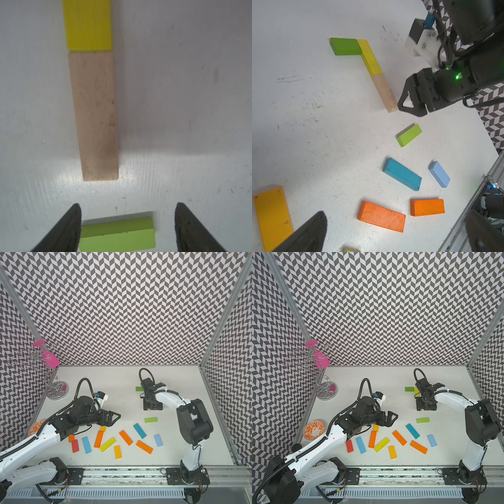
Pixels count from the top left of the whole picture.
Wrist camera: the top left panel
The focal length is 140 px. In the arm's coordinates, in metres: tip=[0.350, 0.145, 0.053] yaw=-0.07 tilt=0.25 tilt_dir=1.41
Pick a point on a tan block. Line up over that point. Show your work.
Tan block: pixel (96, 117)
Where the gripper would land: (119, 179)
Error right in the picture: about -0.018 m
Error up in the picture: about 0.055 m
Picture right, in the arm's axes = (cos(yaw), sin(yaw)) = (cos(-0.07), sin(-0.07)) = (0.998, -0.070)
Picture up, in the arm's axes = (-sin(yaw), cos(yaw)) = (0.070, 0.998)
Move = error right * picture right + error up * picture up = -0.018 * (0.998, -0.070) + 0.055 * (0.070, 0.998) = (-0.014, 0.056) m
Target = tip + move = (0.350, 0.145) + (-0.014, 0.056) = (0.336, 0.201) m
Length of the move = sqrt((-0.014)^2 + 0.056^2) = 0.058 m
Lined up to begin with (within 0.02 m)? 0.058 >= 0.02, so no
